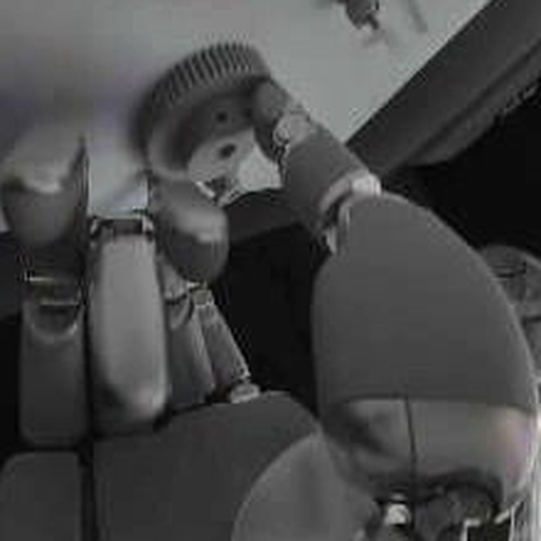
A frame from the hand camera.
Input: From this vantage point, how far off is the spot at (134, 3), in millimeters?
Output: About 74 millimeters
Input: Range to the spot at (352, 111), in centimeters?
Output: About 23.9 centimeters
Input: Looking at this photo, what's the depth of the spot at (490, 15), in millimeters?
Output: About 227 millimeters
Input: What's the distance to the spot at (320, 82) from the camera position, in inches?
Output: About 6.8 inches
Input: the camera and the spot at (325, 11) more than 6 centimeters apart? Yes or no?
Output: Yes
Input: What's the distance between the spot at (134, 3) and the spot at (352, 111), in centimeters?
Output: About 19.8 centimeters
